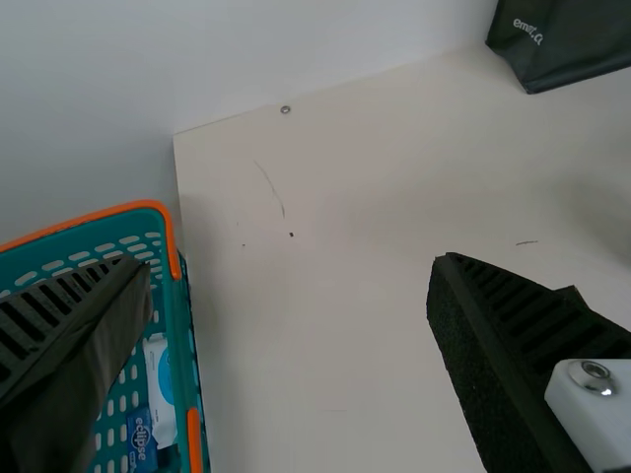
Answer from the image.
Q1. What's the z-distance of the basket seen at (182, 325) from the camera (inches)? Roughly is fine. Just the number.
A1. 14

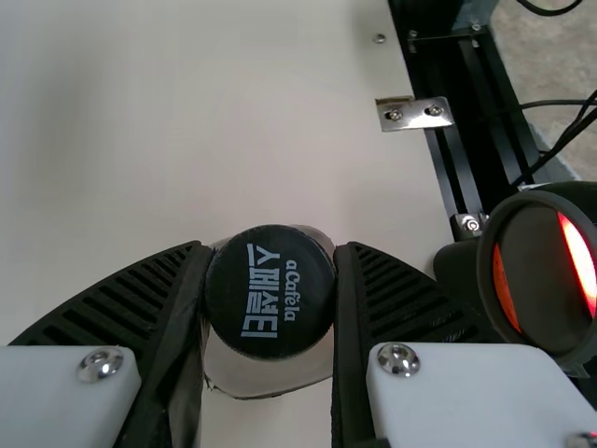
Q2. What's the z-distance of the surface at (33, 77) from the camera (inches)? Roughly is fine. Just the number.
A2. 15

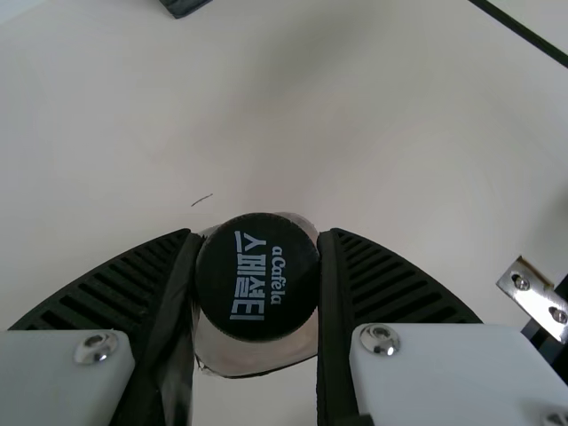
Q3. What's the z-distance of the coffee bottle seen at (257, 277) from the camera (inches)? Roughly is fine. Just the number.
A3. 4

